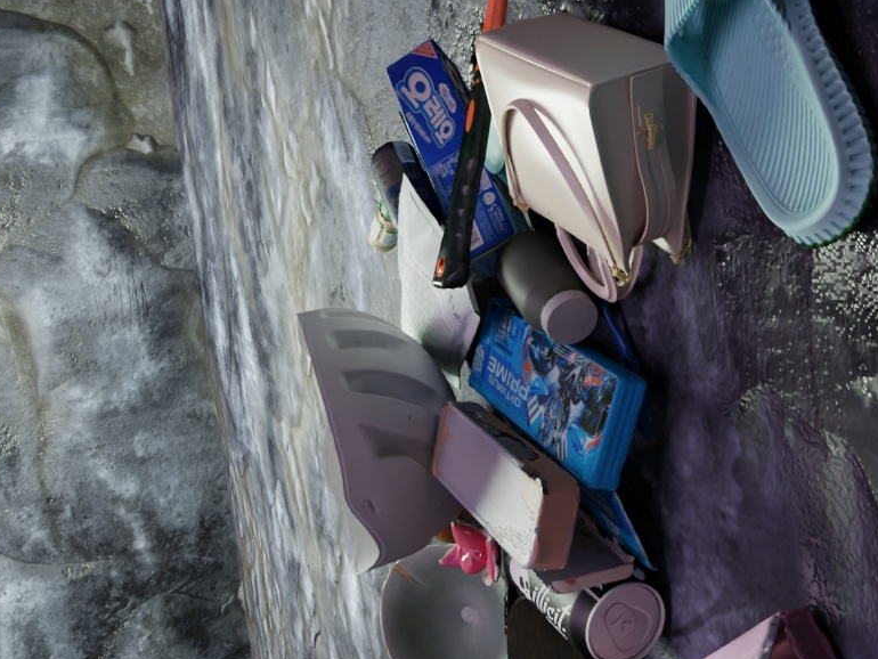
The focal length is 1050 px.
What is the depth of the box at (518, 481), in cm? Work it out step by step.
Opposite edges: (444, 404), (619, 578)
Real size ≈ 20.3 cm
Size in the image = √((619 - 444)² + (578 - 404)²) = 247 px
Depth = focal length × real size / size in the image = 1050 × 20.3 / 247 = 86.3 cm
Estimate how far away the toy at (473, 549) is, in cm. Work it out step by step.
Opposite edges: (444, 554), (499, 577)
Real size ≈ 6.2 cm
Size in the image = √((499 - 444)² + (577 - 554)²) = 60 px
Depth = focal length × real size / size in the image = 1050 × 6.2 / 60 = 108.5 cm
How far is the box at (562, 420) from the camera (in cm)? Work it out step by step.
Opposite edges: (469, 369), (653, 567)
Real size ≈ 22.8 cm
Size in the image = √((653 - 469)² + (567 - 369)²) = 270 px
Depth = focal length × real size / size in the image = 1050 × 22.8 / 270 = 88.7 cm
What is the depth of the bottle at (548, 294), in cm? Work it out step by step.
Opposite edges: (512, 238), (580, 342)
Real size ≈ 10.2 cm
Size in the image = √((580 - 512)² + (342 - 238)²) = 124 px
Depth = focal length × real size / size in the image = 1050 × 10.2 / 124 = 86.4 cm
